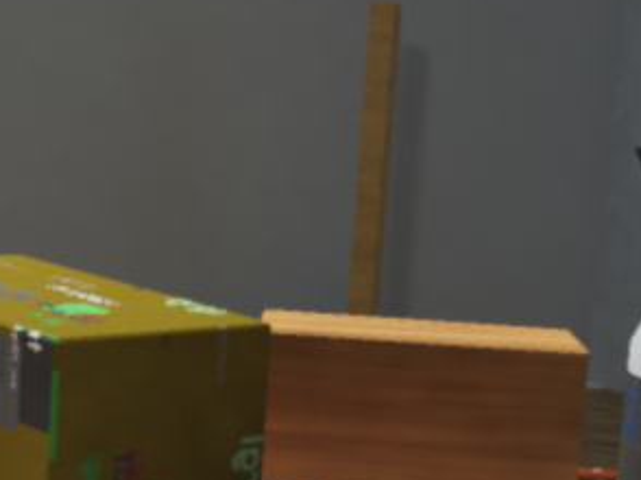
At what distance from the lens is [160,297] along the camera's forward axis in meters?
0.407

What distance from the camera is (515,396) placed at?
0.496 metres

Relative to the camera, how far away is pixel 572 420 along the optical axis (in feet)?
1.630

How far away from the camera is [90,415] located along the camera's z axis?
13.65 inches

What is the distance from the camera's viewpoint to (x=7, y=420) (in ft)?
1.162

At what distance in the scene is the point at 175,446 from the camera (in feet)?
1.195

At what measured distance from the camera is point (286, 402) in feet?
1.628
